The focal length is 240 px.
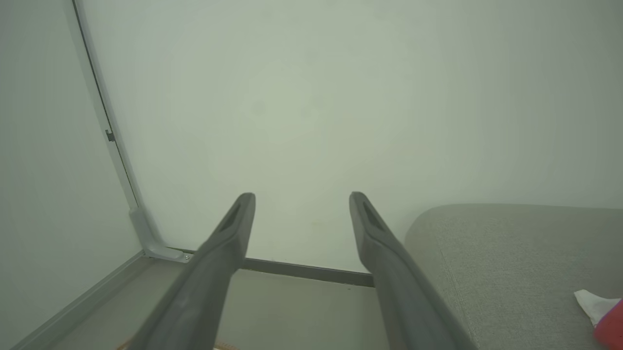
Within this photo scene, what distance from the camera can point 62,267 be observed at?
1.958ft

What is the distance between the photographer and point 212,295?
70 millimetres

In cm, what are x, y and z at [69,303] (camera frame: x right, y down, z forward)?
(-68.1, 30.8, 61.4)

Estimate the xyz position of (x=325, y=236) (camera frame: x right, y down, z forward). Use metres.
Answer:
(0.037, 0.125, 0.691)

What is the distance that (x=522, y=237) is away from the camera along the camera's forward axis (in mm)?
348

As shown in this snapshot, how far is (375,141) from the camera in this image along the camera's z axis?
551 mm

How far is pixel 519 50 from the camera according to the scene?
0.414 m

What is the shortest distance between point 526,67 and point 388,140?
0.919 ft

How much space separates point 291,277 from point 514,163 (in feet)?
2.200

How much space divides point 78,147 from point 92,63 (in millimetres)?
244

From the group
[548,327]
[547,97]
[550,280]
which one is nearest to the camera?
[548,327]

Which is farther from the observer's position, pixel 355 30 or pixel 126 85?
pixel 126 85

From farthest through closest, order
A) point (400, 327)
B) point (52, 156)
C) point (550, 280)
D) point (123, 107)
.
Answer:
point (123, 107) > point (52, 156) > point (550, 280) > point (400, 327)

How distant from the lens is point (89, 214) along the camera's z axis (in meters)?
0.660

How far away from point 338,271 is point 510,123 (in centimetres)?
56.3

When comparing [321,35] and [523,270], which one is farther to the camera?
[321,35]

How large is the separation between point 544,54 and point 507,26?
0.085m

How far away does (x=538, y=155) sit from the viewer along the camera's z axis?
475 mm

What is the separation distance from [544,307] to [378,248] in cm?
30.5

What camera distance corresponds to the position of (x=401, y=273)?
0.227ft

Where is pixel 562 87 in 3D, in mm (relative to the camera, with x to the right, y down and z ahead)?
(470, -199, 417)

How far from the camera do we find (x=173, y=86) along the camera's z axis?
61.8cm

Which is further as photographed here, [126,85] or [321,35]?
[126,85]
